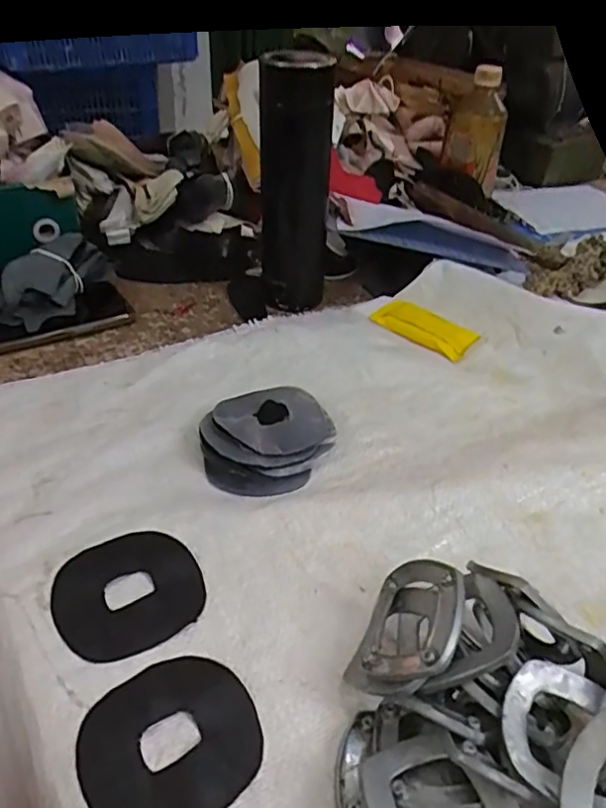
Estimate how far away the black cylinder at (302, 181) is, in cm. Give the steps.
Edges: (297, 50), (297, 312)
True span ≈ 25.3 cm
Span in pixels = 312 - 50 = 262 px
Focal length ≈ 600 px
Distance from the camera = focal length × true span / span in pixels = 600 × 25.3 / 262 = 57.9 cm
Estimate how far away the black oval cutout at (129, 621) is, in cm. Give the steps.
Edges: (54, 624), (199, 567)
True span ≈ 9.0 cm
Span in pixels = √((199 - 54)² + (624 - 567)²) = 156 px
Distance from the camera = focal length × true span / span in pixels = 600 × 9.0 / 156 = 34.6 cm
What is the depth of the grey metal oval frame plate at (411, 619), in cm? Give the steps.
Edges: (442, 562), (384, 696)
True span ≈ 7.4 cm
Span in pixels = √((442 - 384)² + (696 - 562)²) = 146 px
Distance from the camera = focal length × true span / span in pixels = 600 × 7.4 / 146 = 30.4 cm
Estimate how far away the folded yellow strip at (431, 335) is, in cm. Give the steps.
Edges: (382, 306), (468, 349)
True span ≈ 9.4 cm
Span in pixels = √((468 - 382)² + (349 - 306)²) = 96 px
Distance from the camera = focal length × true span / span in pixels = 600 × 9.4 / 96 = 58.8 cm
